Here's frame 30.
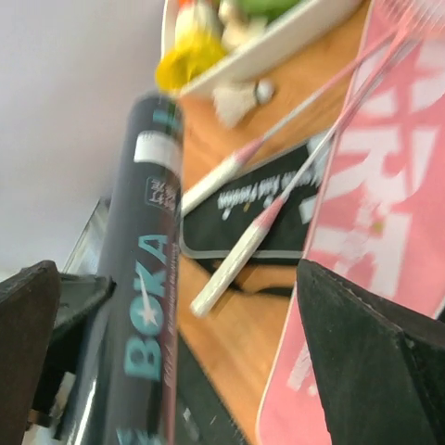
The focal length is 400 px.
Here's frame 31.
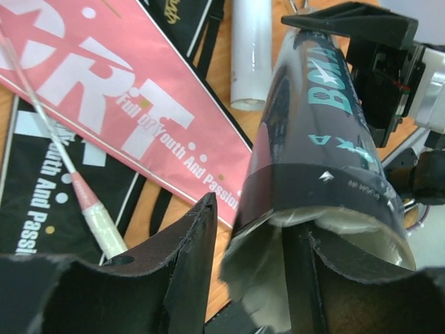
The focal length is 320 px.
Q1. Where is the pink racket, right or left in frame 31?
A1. Left.

